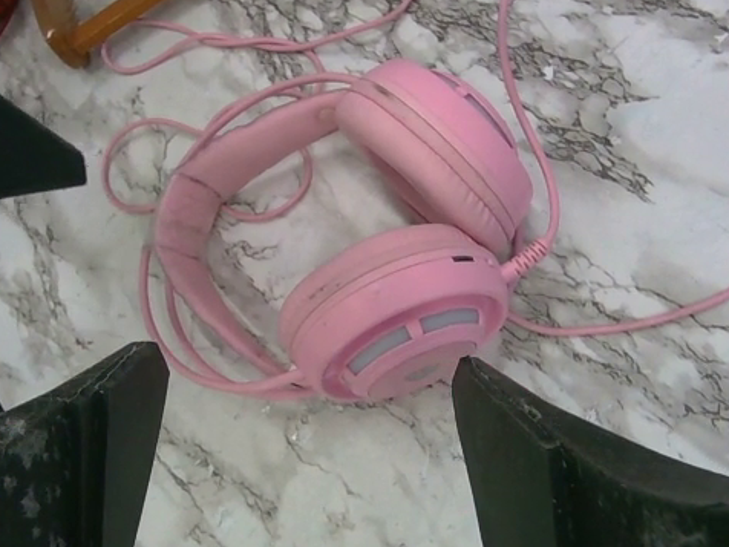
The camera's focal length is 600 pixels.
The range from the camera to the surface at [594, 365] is 0.307 meters.
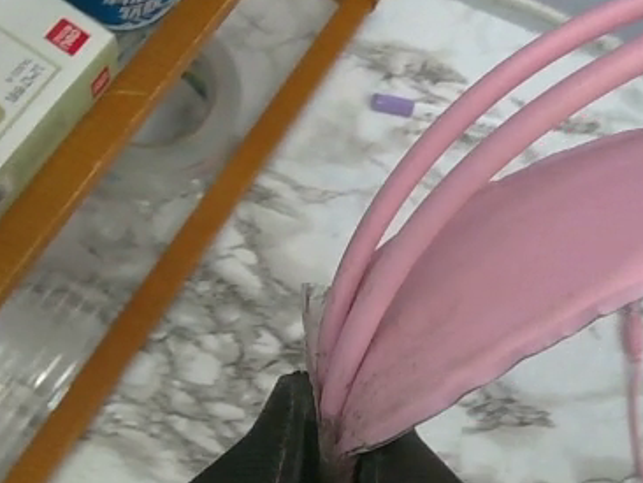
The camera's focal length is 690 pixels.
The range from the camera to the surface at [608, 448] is 0.495 meters.
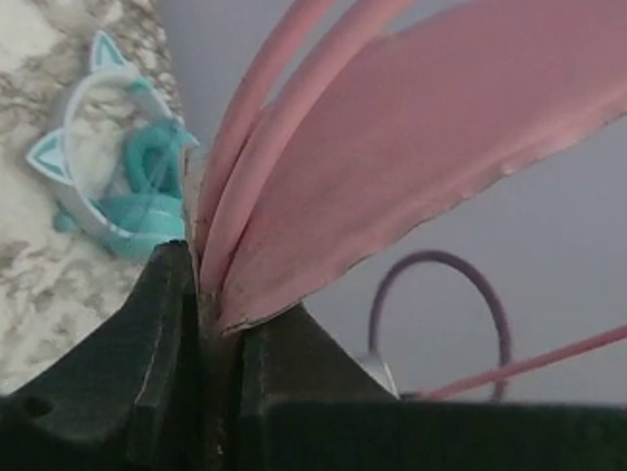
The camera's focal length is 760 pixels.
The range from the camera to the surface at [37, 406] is 0.070 meters.
